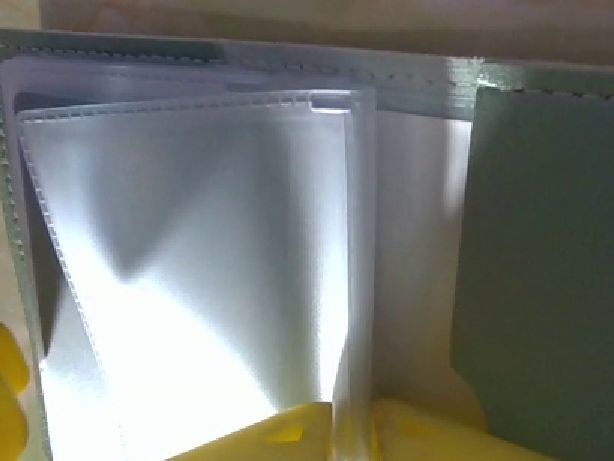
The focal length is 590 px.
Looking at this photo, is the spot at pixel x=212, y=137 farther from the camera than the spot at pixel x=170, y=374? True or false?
False.

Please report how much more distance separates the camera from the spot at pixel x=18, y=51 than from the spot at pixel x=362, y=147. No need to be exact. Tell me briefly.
Roughly 33 mm.

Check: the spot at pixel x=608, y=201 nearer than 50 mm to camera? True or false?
False.

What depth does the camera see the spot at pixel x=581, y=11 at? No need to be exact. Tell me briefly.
Estimated at 65 mm.

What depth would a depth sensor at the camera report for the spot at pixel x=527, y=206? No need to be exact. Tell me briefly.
70 mm.

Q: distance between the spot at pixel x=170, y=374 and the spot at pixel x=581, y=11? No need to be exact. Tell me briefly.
87 mm

